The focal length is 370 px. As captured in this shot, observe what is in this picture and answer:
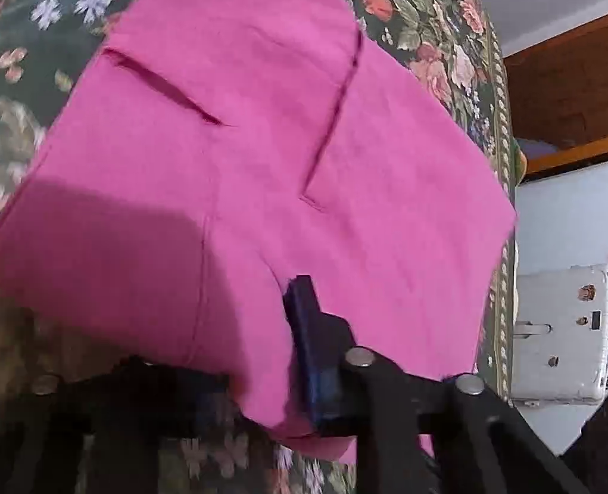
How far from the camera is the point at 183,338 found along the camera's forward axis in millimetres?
95

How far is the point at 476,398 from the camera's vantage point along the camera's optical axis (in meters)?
0.076

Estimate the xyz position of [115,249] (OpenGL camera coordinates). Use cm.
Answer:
(-5.1, -0.2, -9.0)

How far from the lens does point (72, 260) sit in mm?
83

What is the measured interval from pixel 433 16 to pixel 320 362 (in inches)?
12.47

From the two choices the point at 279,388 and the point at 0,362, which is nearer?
the point at 0,362

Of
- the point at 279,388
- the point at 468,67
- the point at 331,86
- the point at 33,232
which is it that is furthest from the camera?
the point at 468,67

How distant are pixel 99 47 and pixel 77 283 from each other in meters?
0.085

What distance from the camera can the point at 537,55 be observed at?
5.491ft

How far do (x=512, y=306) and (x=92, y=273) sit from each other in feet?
1.438

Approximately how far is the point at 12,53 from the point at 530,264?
1.507 metres

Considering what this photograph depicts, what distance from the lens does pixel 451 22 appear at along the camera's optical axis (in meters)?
0.324

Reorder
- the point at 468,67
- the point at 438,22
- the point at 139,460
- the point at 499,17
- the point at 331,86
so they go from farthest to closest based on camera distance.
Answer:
the point at 499,17, the point at 468,67, the point at 438,22, the point at 331,86, the point at 139,460

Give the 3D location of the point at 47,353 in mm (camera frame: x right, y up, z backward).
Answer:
(-67, -32, -79)

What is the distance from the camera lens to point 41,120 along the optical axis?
8.9 cm

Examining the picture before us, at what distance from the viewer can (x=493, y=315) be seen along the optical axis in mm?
342

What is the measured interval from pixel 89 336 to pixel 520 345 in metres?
1.067

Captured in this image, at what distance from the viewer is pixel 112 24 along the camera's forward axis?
0.104 metres

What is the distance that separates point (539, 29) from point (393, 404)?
2.547m

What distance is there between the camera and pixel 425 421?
3.05 inches

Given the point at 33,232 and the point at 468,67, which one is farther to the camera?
the point at 468,67

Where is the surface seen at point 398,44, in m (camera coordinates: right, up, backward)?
(0.078, 0.152, -0.246)

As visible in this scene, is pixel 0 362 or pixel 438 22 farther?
pixel 438 22
